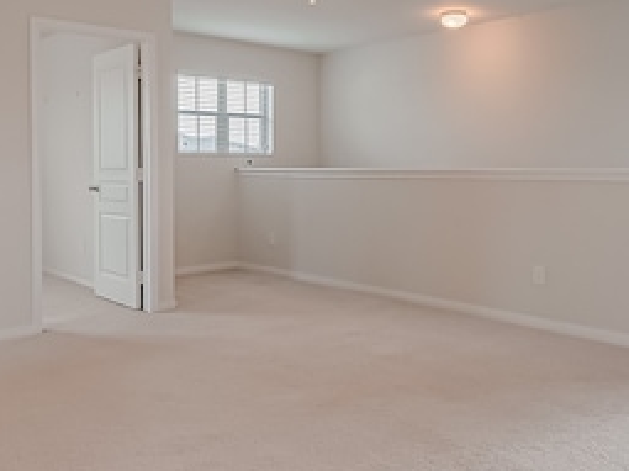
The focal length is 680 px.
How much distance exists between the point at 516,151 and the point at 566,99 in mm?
690

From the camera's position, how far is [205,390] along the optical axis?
354 cm

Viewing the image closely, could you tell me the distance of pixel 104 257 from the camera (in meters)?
5.86

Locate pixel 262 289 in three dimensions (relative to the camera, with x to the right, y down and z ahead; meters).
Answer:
(-0.46, 0.46, 6.24)

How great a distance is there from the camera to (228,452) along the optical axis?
2812 mm

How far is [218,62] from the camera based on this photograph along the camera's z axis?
727cm

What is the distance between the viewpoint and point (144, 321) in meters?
5.05

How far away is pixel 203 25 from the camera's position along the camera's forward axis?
6.58 meters

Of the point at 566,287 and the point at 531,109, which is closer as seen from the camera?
the point at 566,287

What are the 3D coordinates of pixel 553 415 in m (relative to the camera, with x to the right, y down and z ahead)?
(1.10, 0.80, 3.17)

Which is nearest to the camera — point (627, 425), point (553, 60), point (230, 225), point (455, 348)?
point (627, 425)

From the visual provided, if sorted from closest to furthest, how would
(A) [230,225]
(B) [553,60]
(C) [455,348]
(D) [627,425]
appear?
(D) [627,425] → (C) [455,348] → (B) [553,60] → (A) [230,225]

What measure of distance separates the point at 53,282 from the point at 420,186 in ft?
12.0

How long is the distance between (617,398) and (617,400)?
4 cm

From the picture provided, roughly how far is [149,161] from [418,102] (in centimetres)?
313

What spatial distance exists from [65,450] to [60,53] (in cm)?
499

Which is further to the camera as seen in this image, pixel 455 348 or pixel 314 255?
pixel 314 255

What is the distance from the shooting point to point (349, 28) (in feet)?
21.7

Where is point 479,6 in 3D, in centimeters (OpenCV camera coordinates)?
(145, -202, 569)

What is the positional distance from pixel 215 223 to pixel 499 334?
147 inches

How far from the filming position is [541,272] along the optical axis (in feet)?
15.5

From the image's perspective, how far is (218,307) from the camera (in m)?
5.52

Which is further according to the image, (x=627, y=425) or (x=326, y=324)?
(x=326, y=324)
